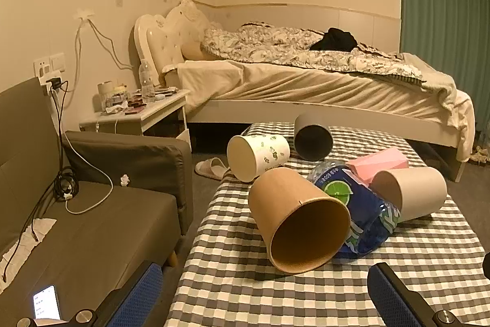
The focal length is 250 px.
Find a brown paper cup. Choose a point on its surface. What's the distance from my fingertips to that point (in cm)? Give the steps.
Where the fingertips would meet: pixel (263, 258), depth ≈ 13.1 cm
Brown paper cup: pixel (303, 225), depth ≈ 28.3 cm
Forward = object depth - fingertip depth = 28.3 - 13.1 = 15.2 cm
Right of the fingertips ≈ 4.6 cm
Down from the fingertips ≈ 0.2 cm
Total distance = sqrt(forward^2 + right^2 + down^2) = sqrt(15.2^2 + 4.6^2 + 0.2^2) = 15.9 cm
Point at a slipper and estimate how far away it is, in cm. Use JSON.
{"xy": [211, 168], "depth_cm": 136.8}
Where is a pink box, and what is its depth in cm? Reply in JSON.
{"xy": [366, 166], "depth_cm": 32.6}
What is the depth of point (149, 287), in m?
0.092
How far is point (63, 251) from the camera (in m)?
0.485
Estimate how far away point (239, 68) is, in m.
1.258
